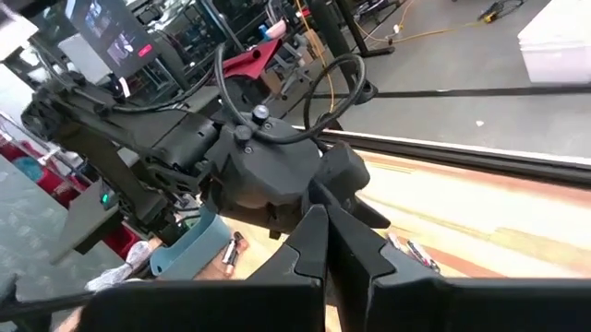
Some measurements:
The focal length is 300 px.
| pixel (482, 35) vs pixel (115, 251) farther | Pixel (482, 35) |
| pixel (23, 198) depth from viewpoint | 1.71 metres |
| camera depth of pixel (134, 146) | 0.28 metres |
